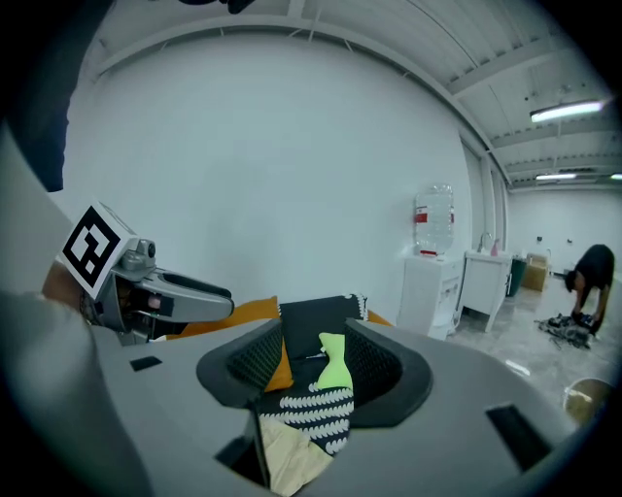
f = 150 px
Q1. So how far is the spot at (414,283) from the spot at (376,220) (cm)?
A1. approx. 49cm

Q2. The spot at (223,130) is how far from the camera (cm)?
A2. approx. 56cm

Q3. The spot at (398,273) — depth (cm)?
A3. approx. 90cm

Q4. Farther one, the spot at (376,220) or the spot at (287,236)?
A4. the spot at (376,220)

Q5. What is the distance between the camera and the spot at (414,283) (cm)?
A5. approx. 84cm

Q6. How far away from the viewer does the spot at (428,322) sit (cm)?
A6. approx. 71cm

